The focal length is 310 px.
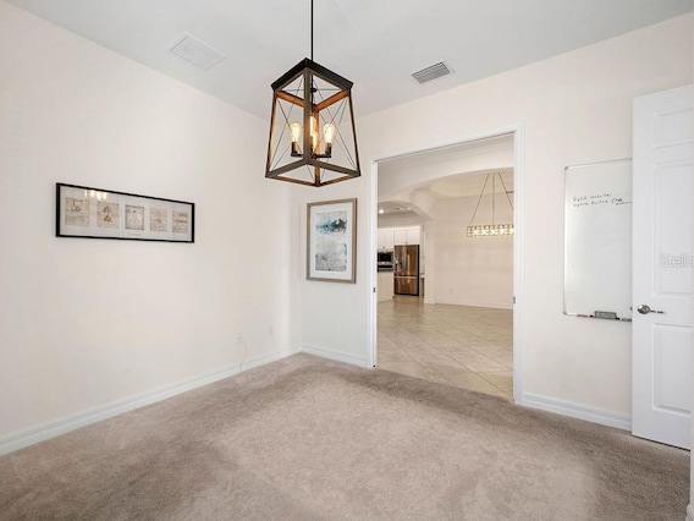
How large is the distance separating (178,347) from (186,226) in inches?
47.9

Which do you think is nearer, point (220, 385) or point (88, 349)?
point (88, 349)

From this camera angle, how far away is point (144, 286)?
9.19 ft

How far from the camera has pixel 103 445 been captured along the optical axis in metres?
2.14

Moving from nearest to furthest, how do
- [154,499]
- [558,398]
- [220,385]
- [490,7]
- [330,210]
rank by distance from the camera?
[154,499] < [490,7] < [558,398] < [220,385] < [330,210]

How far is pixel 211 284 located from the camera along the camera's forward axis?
3.35 m

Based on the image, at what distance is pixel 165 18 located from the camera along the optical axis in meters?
2.26

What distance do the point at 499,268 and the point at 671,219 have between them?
6.61 metres

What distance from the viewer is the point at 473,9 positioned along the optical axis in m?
2.21

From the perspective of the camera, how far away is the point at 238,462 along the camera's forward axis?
1.97m

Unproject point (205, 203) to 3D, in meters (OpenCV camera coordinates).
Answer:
(-1.53, -0.61, 3.30)

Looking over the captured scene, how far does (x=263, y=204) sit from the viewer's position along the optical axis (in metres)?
3.93

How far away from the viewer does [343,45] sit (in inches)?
102

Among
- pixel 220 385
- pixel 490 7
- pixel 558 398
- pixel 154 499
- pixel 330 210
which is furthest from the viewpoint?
pixel 330 210

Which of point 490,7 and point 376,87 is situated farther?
point 376,87

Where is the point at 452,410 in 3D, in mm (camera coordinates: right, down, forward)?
(915, 1302, 2710)

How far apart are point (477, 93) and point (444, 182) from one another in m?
5.60

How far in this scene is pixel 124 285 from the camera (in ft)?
8.73

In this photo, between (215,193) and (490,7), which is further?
(215,193)

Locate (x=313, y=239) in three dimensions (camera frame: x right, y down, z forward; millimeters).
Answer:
(-471, -296, 4256)

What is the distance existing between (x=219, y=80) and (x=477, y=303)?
8.19 metres

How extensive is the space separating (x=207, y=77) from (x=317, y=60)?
1125 millimetres

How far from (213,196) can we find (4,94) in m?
1.62
